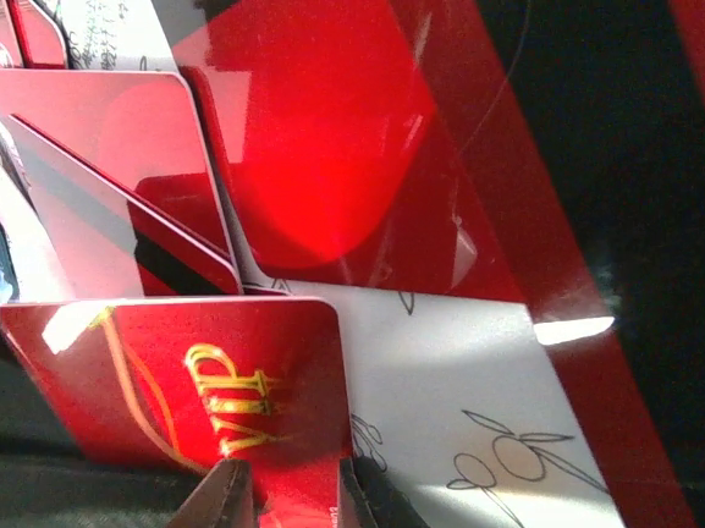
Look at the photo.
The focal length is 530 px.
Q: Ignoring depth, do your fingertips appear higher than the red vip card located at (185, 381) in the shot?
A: no
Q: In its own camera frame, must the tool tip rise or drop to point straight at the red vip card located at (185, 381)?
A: up
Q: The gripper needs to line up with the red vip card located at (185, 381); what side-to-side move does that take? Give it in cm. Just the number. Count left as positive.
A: 2.0
